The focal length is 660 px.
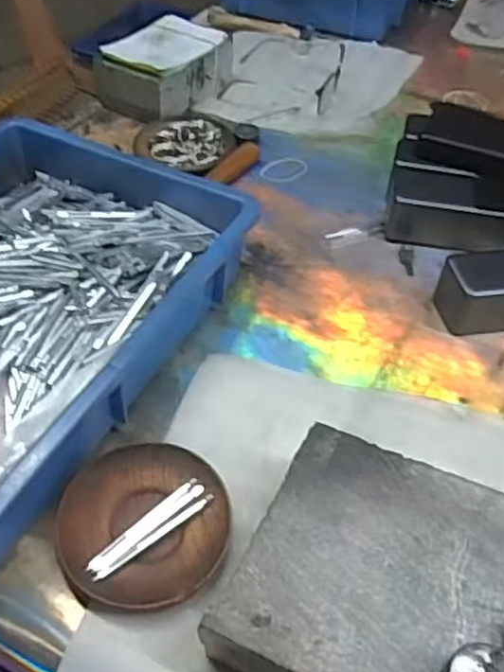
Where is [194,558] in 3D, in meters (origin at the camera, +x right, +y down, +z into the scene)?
(-0.037, 0.145, 0.420)

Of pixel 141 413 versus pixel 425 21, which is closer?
pixel 141 413

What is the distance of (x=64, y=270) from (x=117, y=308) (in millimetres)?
61

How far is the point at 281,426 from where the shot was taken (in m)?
0.500

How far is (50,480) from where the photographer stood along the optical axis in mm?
425

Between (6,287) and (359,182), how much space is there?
39.3cm

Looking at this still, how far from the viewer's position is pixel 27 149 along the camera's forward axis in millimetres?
637

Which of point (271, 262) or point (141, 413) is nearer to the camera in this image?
point (141, 413)

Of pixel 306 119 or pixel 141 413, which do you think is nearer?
pixel 141 413

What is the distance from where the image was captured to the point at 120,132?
77.0cm

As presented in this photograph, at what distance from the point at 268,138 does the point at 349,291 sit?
10.47 inches

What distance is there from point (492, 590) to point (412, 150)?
450mm

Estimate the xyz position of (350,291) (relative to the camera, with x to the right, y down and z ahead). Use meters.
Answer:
(0.089, -0.041, 0.605)

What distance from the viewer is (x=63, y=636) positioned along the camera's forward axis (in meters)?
0.392

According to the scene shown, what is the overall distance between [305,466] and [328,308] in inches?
8.21

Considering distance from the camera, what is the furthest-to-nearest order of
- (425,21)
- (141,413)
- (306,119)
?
(425,21) → (306,119) → (141,413)

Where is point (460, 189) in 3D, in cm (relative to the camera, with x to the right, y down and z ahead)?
(19.9, -13.9, 64.0)

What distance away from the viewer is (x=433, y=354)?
1.815 feet

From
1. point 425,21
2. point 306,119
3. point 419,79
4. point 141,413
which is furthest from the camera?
point 425,21

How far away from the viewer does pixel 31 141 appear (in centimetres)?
63.2

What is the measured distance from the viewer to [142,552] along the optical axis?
1.380 ft

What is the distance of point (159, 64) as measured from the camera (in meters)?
0.758

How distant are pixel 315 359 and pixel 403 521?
186mm
